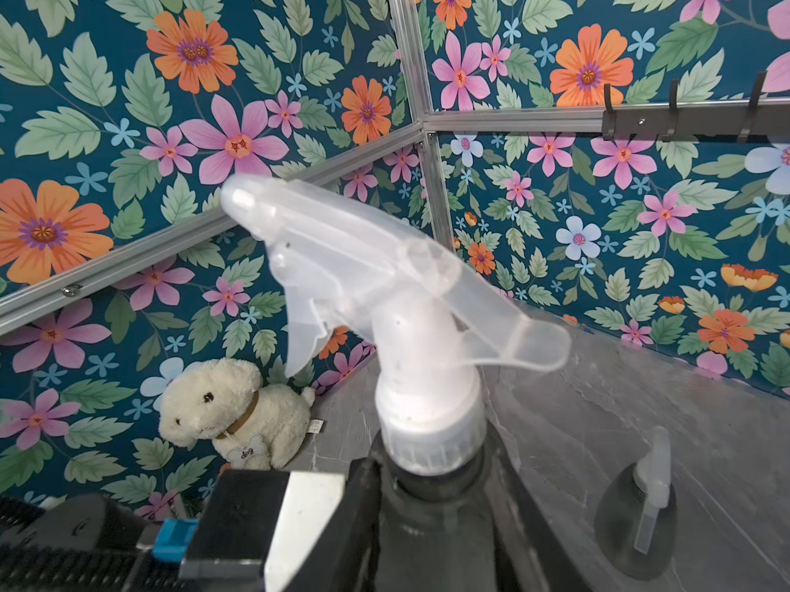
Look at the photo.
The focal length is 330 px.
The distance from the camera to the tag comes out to 54.7 cm.
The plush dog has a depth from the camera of 53.4 cm.
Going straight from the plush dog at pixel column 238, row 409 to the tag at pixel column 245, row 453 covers 7.3 cm.
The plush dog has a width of 14.8 cm.
